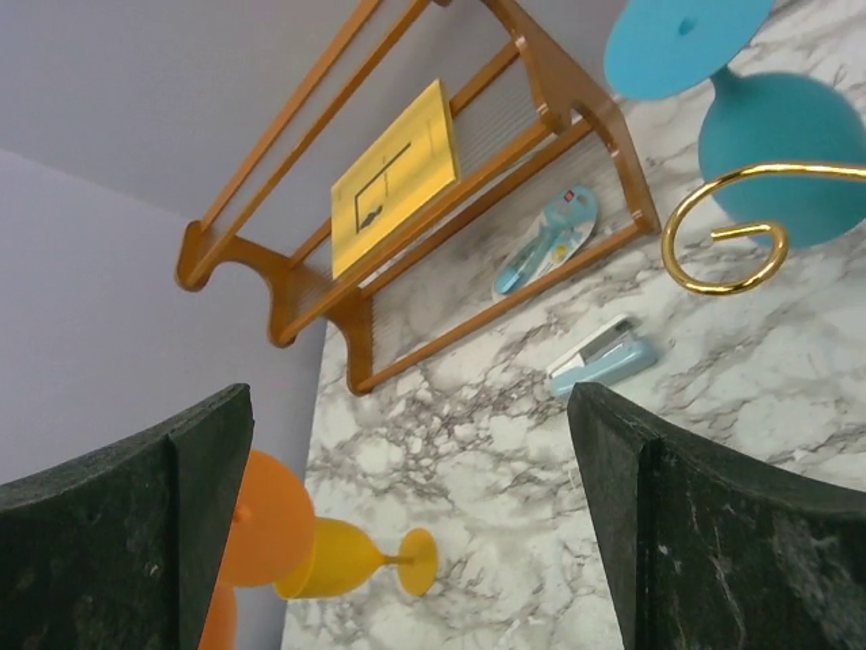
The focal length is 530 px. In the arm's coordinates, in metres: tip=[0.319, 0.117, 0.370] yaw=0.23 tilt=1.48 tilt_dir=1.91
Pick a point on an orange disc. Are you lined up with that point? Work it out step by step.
Orange disc: at (268, 542)
Where the gripper would land, going straight down: (816, 533)
Offset right in the image ≈ -0.136 m
Offset up in the image ≈ -0.019 m
Image right, in the arm's axes = (cos(yaw), sin(yaw)) = (cos(0.23), sin(0.23)) = (0.974, 0.228)
Image up, in the arm's axes = (-sin(yaw), cos(yaw)) = (-0.228, 0.974)
Move = offset right · image right + offset up · image up = -0.136 · (0.974, 0.228) + (-0.019) · (-0.228, 0.974) = (-0.128, -0.050) m
Goal = tip + move = (0.319, 0.117) + (-0.128, -0.050) = (0.191, 0.067) m
Length of the move = √((-0.128)² + (-0.050)²) = 0.137 m
Lined up (within 0.02 m)? 0.137 ≥ 0.02, so no
